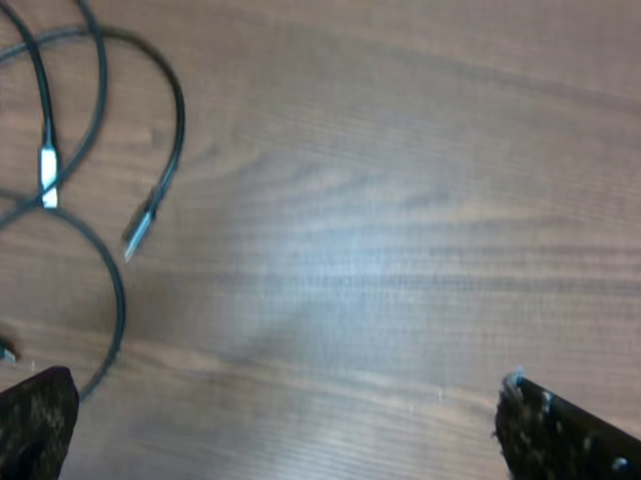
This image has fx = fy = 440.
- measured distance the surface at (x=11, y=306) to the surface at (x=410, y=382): 9 inches
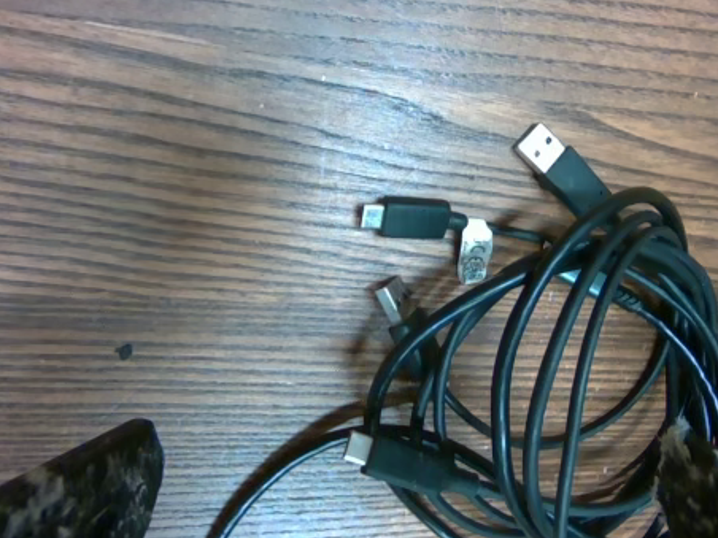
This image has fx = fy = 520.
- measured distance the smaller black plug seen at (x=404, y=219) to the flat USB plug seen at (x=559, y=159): 2 inches
